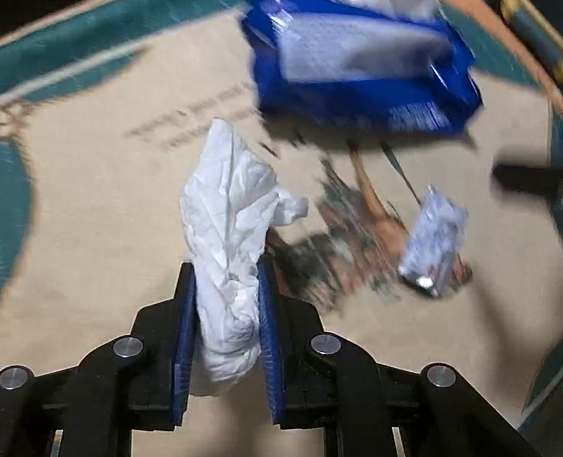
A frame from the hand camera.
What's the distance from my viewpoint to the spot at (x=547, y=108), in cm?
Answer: around 25.4 cm
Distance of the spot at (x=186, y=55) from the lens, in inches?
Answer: around 8.6 in
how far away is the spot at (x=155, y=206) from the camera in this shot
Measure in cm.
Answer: around 19.0 cm
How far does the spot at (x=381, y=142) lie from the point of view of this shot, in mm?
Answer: around 222 mm
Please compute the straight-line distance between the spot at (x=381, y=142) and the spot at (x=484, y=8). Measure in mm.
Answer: around 208 mm
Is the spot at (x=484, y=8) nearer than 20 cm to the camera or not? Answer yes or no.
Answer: no
